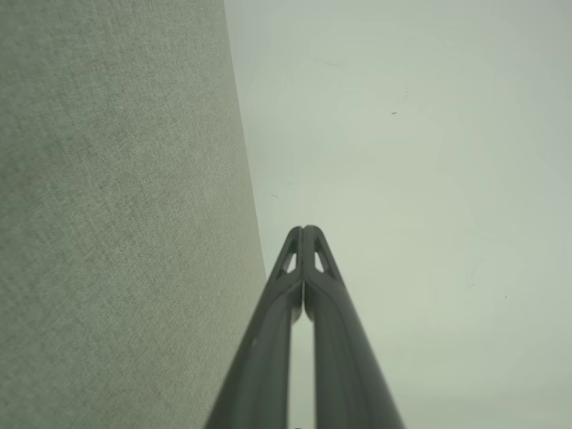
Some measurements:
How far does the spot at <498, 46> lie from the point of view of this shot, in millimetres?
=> 411 millimetres or so.
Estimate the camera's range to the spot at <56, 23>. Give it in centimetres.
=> Depth: 14.7 centimetres.
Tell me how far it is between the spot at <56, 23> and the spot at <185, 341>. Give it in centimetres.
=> About 24.5 centimetres, straight-line.
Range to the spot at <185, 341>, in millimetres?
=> 263 millimetres from the camera.
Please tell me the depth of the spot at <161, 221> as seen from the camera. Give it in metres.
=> 0.235 metres or so.
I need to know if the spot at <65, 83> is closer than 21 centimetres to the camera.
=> yes
